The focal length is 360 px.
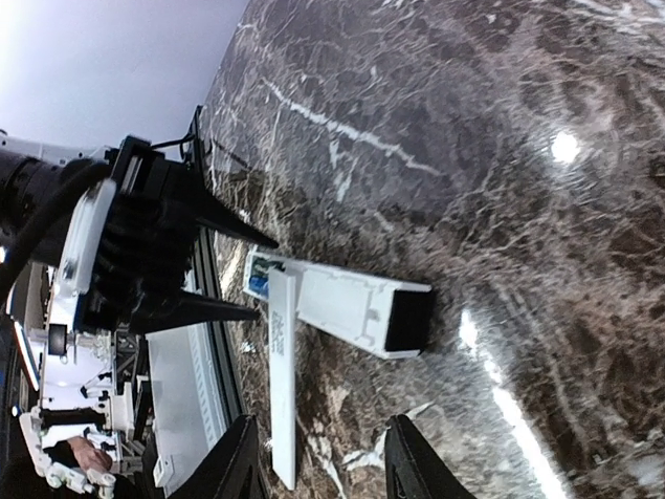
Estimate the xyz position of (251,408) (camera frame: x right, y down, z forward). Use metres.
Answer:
(-0.065, 0.130, 0.269)

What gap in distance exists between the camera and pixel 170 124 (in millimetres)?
639

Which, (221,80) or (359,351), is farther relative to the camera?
(221,80)

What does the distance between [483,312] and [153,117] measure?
70.0cm

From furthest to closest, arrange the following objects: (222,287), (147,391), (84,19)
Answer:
(147,391), (84,19), (222,287)

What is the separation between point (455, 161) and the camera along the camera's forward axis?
14.2 cm

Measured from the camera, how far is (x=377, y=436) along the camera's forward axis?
6.14 inches

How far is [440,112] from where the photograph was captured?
5.94 inches

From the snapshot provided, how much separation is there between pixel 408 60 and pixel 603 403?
0.177 meters

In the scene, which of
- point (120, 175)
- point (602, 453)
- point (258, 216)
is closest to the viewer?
point (602, 453)

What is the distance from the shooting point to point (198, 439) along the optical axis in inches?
14.85

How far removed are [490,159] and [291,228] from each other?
153 mm

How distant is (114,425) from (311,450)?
96.0 cm

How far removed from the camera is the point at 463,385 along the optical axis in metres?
0.124

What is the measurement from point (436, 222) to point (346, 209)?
0.066 meters

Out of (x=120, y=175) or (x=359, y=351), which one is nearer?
(x=120, y=175)

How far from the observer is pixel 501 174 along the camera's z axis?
123 millimetres

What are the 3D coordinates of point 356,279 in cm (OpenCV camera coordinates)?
(1.0, 1.3, 15.0)

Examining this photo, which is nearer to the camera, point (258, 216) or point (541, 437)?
point (541, 437)

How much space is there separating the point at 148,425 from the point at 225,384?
71.7 centimetres

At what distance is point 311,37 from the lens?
26.9cm

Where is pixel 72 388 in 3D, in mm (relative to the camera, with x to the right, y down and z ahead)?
(-2564, 1383, 2726)

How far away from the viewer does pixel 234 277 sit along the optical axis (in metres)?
0.331
